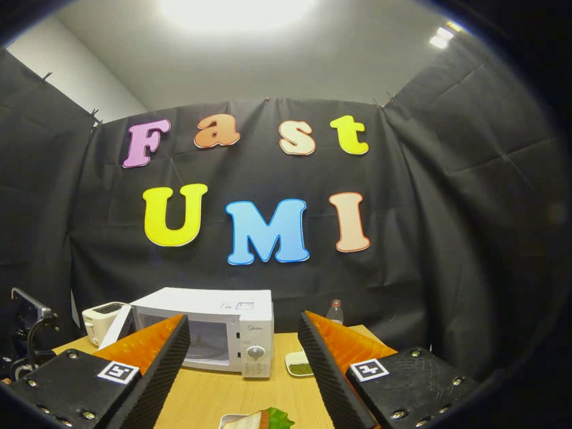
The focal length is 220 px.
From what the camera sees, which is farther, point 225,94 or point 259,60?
point 225,94

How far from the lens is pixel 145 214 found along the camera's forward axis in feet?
2.821

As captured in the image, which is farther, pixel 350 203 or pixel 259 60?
pixel 259 60

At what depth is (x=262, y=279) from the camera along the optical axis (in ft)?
2.827

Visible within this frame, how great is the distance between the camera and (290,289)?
0.862 m

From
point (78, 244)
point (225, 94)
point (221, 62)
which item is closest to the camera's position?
point (78, 244)

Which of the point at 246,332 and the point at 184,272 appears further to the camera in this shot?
the point at 184,272

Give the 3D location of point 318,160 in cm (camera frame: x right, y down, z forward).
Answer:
(16.5, -29.4, 102.4)

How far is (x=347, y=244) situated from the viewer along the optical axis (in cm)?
93.3

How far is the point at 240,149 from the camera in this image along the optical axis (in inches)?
39.19

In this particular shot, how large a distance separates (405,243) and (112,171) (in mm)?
1551

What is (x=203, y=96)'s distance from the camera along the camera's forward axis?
2.149 m

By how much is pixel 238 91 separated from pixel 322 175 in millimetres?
1964

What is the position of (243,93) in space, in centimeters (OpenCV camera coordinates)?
(-42.1, -163.3, 221.6)

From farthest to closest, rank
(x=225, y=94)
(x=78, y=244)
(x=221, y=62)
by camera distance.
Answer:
(x=225, y=94) → (x=221, y=62) → (x=78, y=244)

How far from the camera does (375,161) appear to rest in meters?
1.052

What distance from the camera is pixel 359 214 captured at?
974 millimetres

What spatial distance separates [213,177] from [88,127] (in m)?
1.007

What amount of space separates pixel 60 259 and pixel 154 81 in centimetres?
227.7

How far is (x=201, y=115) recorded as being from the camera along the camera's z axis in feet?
3.363

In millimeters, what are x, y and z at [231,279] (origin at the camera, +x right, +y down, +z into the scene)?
(-219, 303, 848)

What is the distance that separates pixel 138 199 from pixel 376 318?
128.8 centimetres

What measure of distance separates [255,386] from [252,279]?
50.4 centimetres
